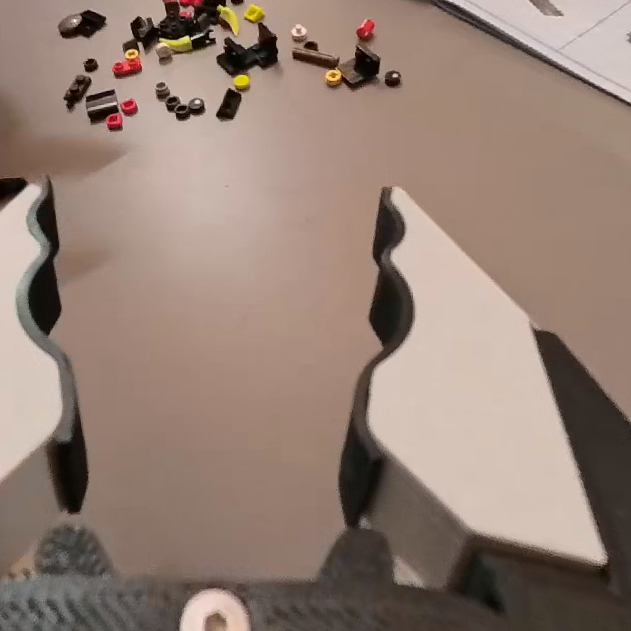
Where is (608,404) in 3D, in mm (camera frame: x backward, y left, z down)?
(-86, -37, 11)

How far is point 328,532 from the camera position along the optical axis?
0.19 metres

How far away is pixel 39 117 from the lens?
27.2 centimetres

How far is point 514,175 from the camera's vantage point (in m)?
0.25

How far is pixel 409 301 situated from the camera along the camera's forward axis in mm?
99

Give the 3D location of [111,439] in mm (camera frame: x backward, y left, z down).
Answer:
(-201, 73, 43)

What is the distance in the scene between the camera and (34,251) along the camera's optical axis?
0.10m

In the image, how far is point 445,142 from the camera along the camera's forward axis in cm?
26.2

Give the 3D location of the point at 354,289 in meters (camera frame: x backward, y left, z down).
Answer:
(-0.229, -0.013, -0.012)

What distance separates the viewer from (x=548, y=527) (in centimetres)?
7.1

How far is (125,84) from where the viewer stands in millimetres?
282

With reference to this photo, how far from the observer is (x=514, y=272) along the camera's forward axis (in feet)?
0.76
